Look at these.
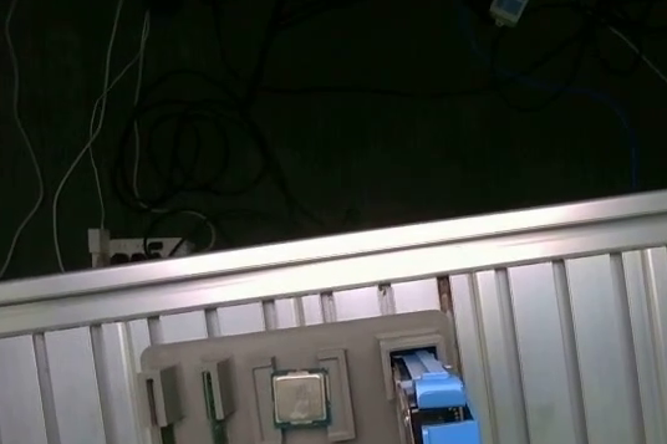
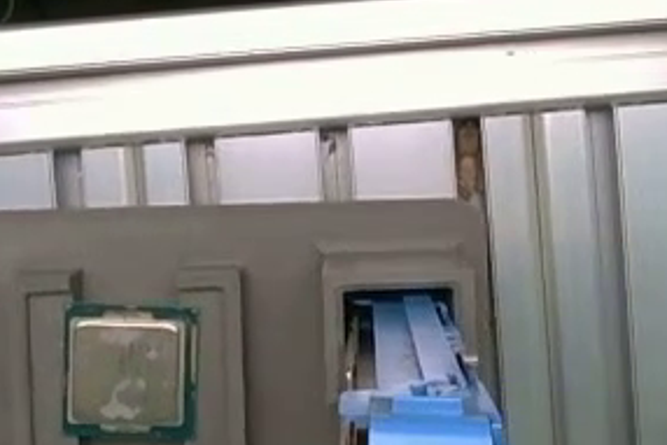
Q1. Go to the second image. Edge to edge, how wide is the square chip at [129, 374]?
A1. The real-world width of the square chip at [129, 374] is close to 1.4 inches.

